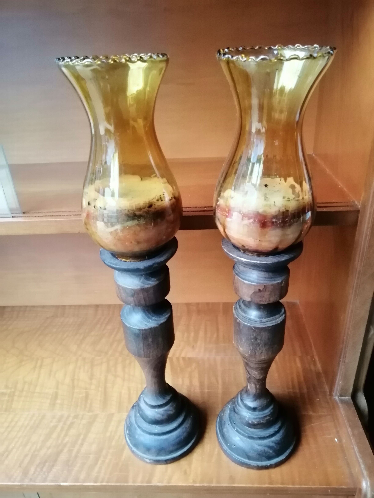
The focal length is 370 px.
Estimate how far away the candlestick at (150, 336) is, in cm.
47.6
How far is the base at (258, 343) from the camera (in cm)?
46.1
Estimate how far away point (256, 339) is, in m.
0.40
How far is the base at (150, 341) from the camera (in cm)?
47.6
